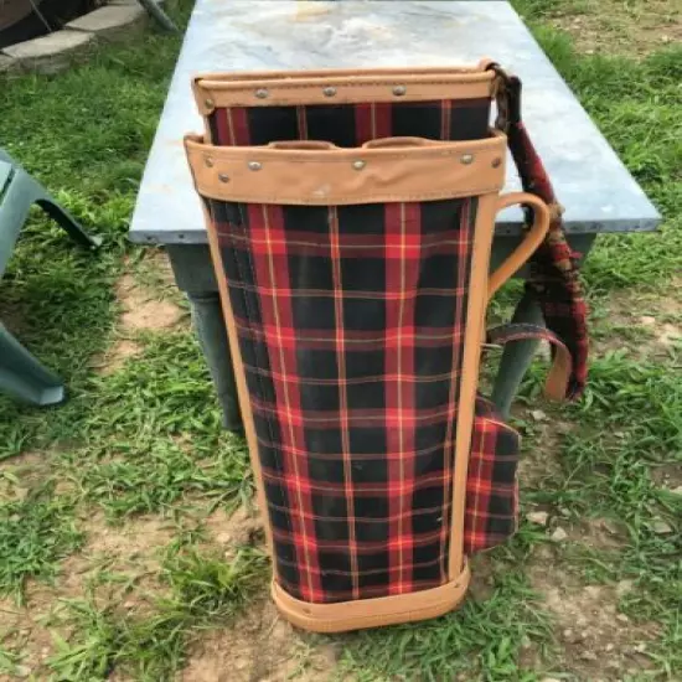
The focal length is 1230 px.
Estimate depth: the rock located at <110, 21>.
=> 4.19m
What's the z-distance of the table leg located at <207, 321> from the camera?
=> 2.06m
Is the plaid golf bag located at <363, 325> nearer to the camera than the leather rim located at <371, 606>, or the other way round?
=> the plaid golf bag
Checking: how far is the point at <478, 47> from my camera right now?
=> 2.25m
